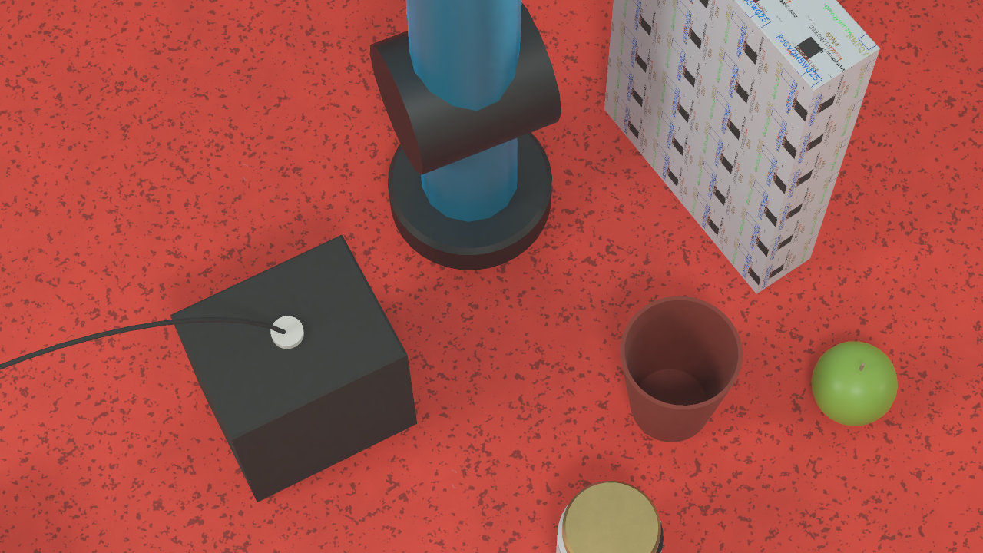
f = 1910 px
1. Need to know the nearer one: the box at pixel (x=742, y=114) or the spot at (x=53, y=52).
the box at pixel (x=742, y=114)
2. Depth of the spot at (x=621, y=484) from the viewer? [m]
1.27 meters
3. Please report the distance between the lens and the cup at pixel (x=678, y=365). [m]
1.40 meters
4. For the log: distance between the box at pixel (x=742, y=114) and the cup at pixel (x=678, y=365)? [m]
0.22 meters
